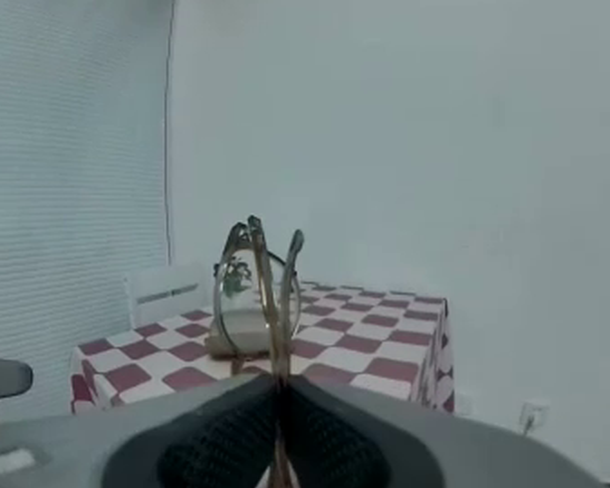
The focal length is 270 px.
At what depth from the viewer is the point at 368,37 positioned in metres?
0.847

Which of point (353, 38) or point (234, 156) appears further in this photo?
point (234, 156)

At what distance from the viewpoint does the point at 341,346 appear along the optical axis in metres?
0.526

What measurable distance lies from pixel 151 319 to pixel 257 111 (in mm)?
985

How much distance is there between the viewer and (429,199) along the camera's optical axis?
0.817m

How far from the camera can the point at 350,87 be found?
907mm

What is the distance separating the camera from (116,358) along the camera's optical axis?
1.433 ft

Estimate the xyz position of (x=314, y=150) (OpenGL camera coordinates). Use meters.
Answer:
(0.037, 0.352, -1.002)

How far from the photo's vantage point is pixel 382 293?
87.3 cm

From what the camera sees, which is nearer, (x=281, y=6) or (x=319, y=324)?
(x=319, y=324)

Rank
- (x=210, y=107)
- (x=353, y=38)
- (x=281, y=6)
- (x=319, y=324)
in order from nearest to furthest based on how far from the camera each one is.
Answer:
(x=319, y=324) < (x=353, y=38) < (x=281, y=6) < (x=210, y=107)

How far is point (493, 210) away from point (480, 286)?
0.229 metres

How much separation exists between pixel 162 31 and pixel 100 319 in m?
1.295

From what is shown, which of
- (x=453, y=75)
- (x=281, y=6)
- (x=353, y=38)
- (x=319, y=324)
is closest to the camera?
(x=319, y=324)

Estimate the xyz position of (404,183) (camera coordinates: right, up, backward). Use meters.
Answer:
(0.322, 0.195, -0.851)

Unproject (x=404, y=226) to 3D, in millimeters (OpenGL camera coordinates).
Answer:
(323, 55, -864)

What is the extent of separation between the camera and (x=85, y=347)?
0.461 m

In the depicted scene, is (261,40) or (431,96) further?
(261,40)

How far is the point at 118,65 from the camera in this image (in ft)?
2.758

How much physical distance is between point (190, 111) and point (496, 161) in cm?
125.6

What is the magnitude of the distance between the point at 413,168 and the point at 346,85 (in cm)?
39.5

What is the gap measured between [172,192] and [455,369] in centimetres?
128.4

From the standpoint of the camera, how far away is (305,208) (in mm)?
1042
